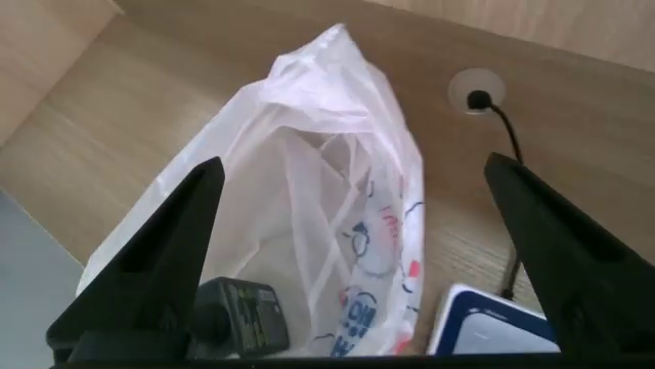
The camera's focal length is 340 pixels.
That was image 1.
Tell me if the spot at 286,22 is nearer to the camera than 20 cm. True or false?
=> false
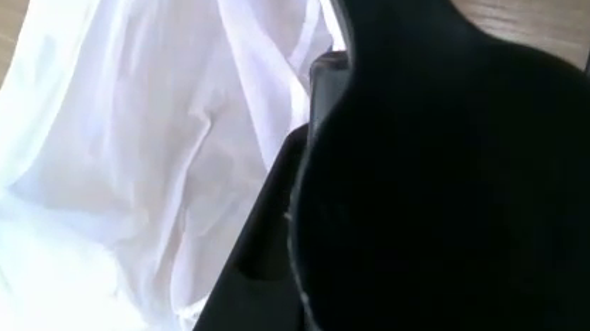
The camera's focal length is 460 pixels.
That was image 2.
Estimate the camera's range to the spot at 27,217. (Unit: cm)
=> 30 cm
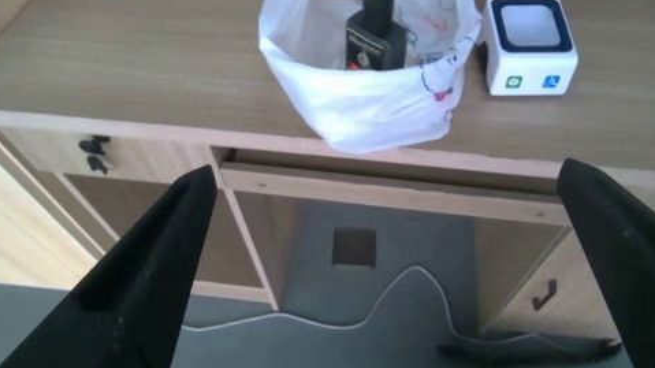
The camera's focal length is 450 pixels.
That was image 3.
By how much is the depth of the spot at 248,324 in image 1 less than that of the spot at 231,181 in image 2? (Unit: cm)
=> 5 cm
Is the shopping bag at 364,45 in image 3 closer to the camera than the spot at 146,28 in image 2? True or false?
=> false
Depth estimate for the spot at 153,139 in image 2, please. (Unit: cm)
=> 32 cm
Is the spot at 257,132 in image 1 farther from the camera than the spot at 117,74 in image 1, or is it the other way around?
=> the spot at 117,74 in image 1
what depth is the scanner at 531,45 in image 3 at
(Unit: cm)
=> 52 cm
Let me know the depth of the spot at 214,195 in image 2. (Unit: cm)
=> 30 cm
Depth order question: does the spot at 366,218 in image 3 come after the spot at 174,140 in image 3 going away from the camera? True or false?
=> true
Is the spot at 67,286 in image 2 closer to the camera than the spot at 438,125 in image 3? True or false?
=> true
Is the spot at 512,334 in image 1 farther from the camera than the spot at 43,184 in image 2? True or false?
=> false
